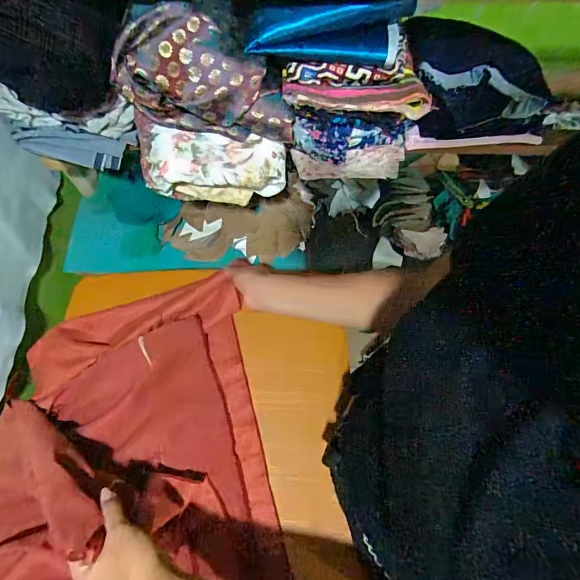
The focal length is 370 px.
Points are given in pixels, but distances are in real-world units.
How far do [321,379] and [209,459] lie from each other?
0.202 meters

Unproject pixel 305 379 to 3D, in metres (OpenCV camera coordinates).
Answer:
(0.022, 0.140, 0.604)

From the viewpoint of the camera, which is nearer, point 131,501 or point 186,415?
point 131,501

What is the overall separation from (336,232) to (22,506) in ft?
2.253

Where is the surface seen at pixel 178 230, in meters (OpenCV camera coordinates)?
(-0.239, -0.128, 0.777)

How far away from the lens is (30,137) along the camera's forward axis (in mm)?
537

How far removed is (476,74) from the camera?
1.706 feet

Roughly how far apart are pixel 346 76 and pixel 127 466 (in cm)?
59.7

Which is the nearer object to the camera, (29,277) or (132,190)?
(29,277)

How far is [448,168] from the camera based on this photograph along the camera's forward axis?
897mm

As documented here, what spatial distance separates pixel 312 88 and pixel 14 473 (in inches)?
25.55

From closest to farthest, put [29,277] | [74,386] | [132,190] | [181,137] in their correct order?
[181,137] → [74,386] → [29,277] → [132,190]

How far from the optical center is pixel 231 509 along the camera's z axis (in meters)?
0.521

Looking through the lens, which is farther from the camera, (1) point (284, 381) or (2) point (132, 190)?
(2) point (132, 190)

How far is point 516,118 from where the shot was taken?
54.6 cm

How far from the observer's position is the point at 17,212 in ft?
2.296

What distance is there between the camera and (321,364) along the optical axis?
2.017 feet

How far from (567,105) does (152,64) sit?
3.330 ft

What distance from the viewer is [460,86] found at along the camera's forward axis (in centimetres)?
51.7

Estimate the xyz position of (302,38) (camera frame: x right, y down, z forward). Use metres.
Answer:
(0.016, -0.314, 0.444)

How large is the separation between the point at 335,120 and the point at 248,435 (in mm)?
466

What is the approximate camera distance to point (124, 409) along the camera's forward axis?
0.538m

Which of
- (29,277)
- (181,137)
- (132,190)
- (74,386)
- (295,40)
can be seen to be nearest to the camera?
(295,40)
